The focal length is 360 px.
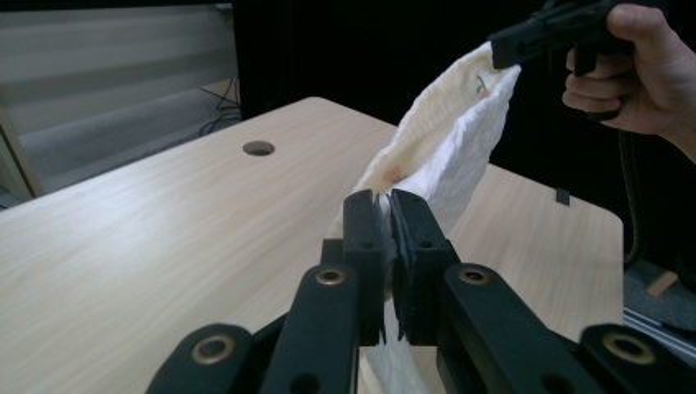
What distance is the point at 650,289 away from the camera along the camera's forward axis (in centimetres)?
133.7

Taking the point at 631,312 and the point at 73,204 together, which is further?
the point at 631,312

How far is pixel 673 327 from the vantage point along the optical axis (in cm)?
121.2

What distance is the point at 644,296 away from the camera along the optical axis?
132.4 cm

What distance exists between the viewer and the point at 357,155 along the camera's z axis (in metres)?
0.580

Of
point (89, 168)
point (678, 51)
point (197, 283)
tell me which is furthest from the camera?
point (89, 168)

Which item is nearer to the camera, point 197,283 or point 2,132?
point 197,283

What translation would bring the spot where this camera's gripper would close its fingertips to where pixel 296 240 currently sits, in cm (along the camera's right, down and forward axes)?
(-6.9, 4.2, 29.4)

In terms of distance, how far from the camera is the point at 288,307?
33.4 cm

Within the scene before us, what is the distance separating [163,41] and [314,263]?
1.523 metres

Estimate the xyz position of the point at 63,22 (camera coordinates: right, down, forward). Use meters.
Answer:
(-0.948, -0.583, 1.177)

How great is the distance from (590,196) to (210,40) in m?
1.695

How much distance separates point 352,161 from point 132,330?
0.367 metres

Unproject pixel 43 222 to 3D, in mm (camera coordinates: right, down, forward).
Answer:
(-326, 27, 378)

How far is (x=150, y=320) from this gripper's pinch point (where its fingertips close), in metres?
0.281

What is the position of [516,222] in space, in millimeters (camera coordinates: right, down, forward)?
(230, 34, 487)

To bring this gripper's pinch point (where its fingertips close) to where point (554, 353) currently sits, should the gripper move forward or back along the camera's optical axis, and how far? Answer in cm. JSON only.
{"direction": "back", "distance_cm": 6.5}

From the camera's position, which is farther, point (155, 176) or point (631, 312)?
point (631, 312)

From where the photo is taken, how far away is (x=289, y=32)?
1355mm

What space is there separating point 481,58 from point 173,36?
1629 mm

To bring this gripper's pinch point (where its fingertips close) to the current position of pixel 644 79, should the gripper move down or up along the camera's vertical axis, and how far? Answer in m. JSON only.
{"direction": "up", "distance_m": 0.102}

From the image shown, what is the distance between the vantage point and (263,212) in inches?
17.23

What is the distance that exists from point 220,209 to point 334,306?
398 millimetres

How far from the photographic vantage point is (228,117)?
2.085 m

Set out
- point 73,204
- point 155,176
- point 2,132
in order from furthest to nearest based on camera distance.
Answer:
point 2,132
point 155,176
point 73,204

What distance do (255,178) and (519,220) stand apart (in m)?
0.371

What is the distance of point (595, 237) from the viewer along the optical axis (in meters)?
0.484
